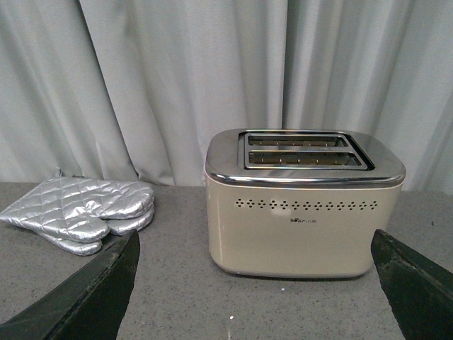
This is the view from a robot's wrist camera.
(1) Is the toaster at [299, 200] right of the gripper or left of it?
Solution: Should be right.
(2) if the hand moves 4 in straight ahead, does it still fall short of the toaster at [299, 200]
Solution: Yes.
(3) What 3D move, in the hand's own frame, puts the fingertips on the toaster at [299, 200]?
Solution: Go 3.0 in right, 4.8 in down and 7.6 in forward.
